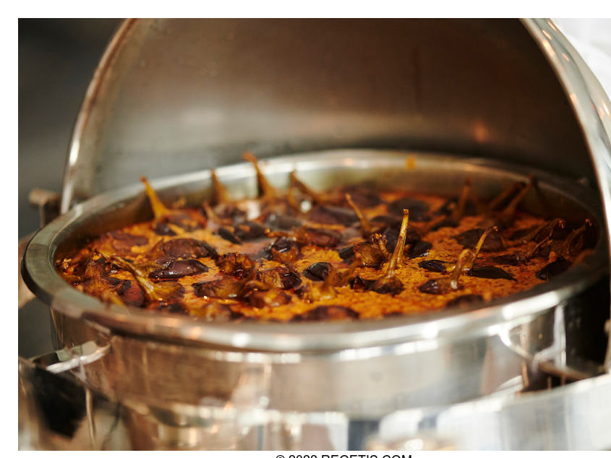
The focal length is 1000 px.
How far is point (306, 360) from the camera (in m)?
0.528
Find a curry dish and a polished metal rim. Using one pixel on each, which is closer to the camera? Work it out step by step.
Curry dish: pixel (327, 255), depth ~ 67.2 cm
Polished metal rim: pixel (309, 331), depth ~ 51.7 cm
Depths: 51.7 < 67.2
Closer: polished metal rim
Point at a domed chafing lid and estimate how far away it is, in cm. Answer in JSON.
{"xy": [361, 106], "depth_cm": 84.5}
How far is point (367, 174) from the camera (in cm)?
82.3
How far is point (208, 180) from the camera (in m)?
0.793
